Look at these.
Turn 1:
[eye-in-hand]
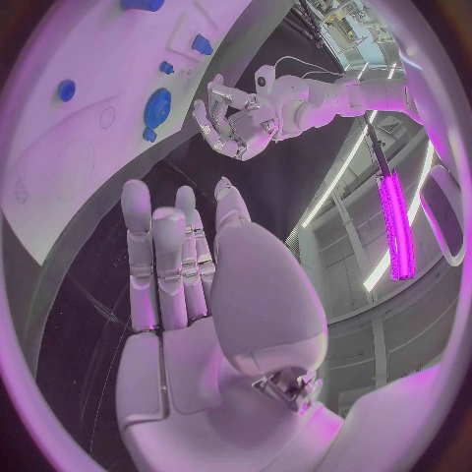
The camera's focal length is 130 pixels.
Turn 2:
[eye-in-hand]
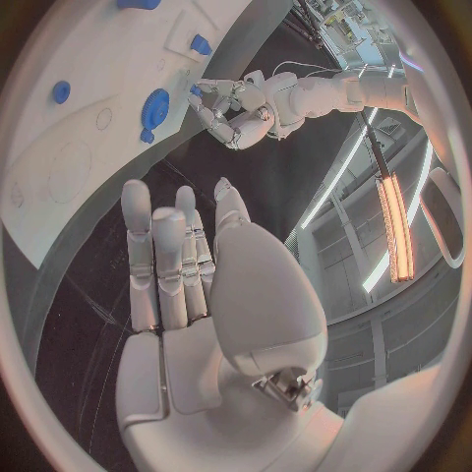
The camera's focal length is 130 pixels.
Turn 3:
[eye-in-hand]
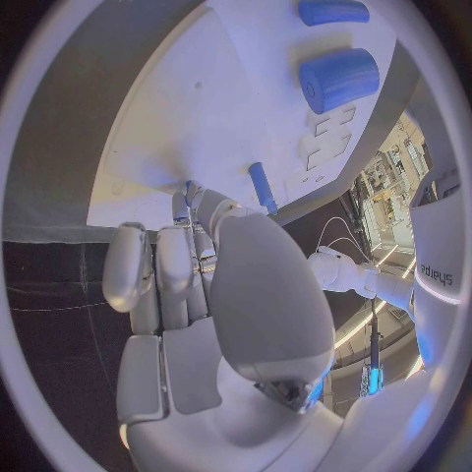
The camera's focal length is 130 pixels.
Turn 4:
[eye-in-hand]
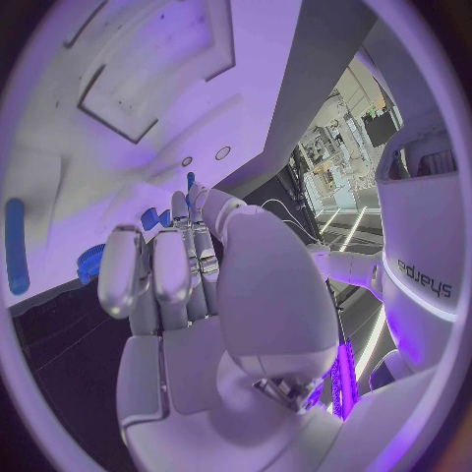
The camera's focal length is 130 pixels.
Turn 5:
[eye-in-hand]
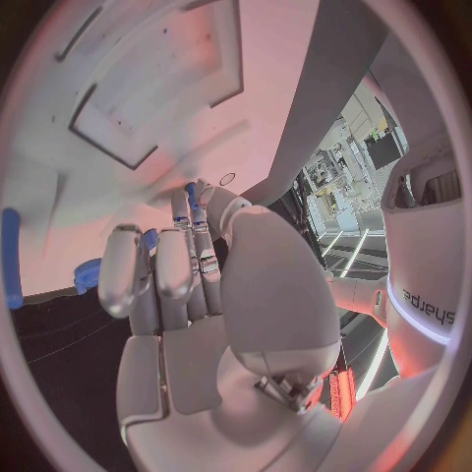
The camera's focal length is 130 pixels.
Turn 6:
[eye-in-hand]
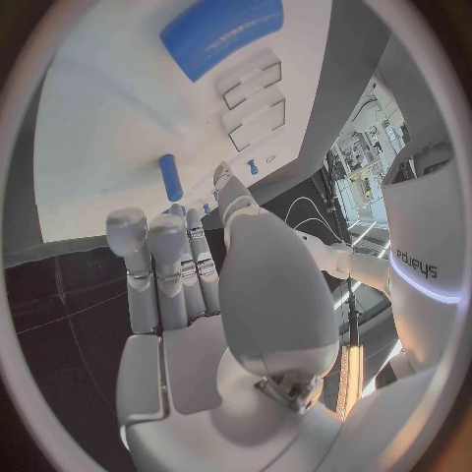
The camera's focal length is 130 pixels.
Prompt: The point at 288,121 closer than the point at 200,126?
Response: No

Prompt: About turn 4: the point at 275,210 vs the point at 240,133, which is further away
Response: The point at 275,210

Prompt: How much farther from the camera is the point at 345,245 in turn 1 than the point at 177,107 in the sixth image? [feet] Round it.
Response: 6 ft

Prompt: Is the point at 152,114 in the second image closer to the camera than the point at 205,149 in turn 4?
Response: No

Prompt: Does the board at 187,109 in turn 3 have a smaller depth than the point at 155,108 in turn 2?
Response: Yes

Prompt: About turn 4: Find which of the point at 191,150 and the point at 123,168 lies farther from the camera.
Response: The point at 191,150

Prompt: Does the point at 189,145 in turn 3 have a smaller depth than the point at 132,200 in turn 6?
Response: Yes

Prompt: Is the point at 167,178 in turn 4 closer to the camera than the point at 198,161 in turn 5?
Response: No

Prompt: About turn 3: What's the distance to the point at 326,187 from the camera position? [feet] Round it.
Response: 1 ft

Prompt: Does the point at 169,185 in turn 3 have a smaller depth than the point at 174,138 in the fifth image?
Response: No

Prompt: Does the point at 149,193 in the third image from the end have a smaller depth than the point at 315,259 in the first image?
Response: Yes

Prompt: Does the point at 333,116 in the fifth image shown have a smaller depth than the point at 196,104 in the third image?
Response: No

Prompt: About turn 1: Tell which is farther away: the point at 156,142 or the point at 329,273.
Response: The point at 329,273

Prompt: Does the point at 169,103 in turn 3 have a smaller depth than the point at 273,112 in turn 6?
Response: Yes

